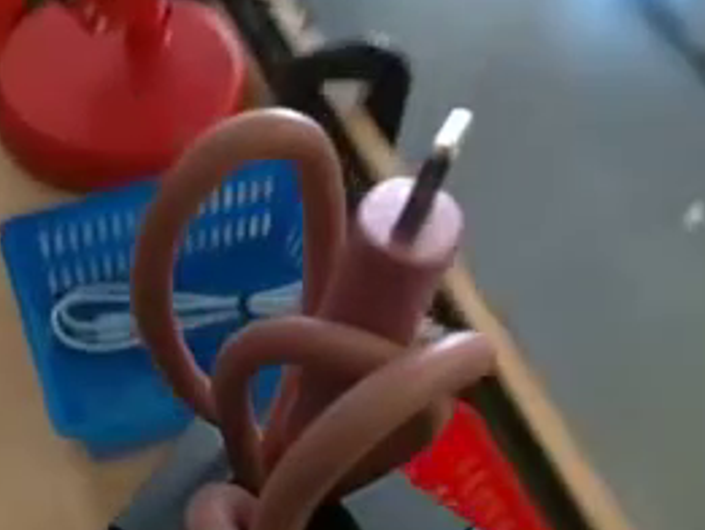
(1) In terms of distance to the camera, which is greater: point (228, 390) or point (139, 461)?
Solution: Point (139, 461) is farther.
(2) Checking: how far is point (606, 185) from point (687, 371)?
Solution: roughly 40.0 centimetres
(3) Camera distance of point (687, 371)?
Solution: About 153.1 centimetres.
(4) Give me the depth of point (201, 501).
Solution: The camera is 7.6 centimetres from point (201, 501).
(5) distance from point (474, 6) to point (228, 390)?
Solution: approx 204.5 centimetres
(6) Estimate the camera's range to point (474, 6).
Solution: Roughly 202.9 centimetres.
